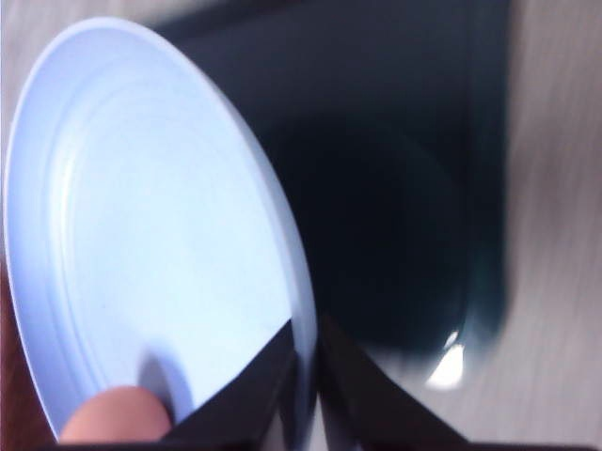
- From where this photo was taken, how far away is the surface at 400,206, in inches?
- It's 6 in away.
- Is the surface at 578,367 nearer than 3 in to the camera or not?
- No
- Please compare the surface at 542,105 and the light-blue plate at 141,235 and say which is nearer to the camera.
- The surface at 542,105, it seems.
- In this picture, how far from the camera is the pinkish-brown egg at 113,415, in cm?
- 17 cm from the camera.
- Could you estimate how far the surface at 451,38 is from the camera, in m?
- 0.15 m, roughly.
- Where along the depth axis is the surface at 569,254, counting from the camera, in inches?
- About 6 in from the camera.
